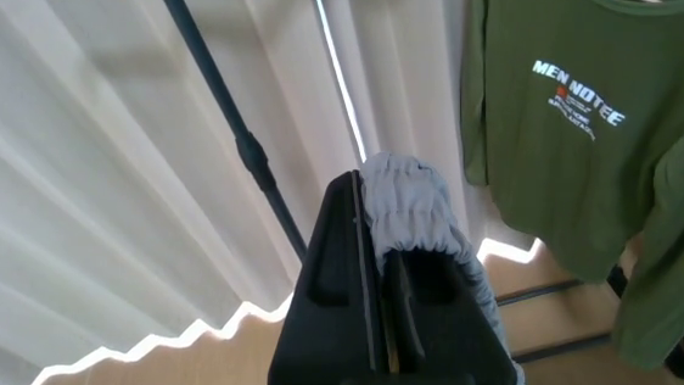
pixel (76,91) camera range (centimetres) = 69.0
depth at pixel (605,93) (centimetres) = 53.9
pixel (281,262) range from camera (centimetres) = 118.7
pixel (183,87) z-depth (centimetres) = 74.4
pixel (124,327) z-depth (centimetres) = 123.7
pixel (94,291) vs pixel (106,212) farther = pixel (94,291)
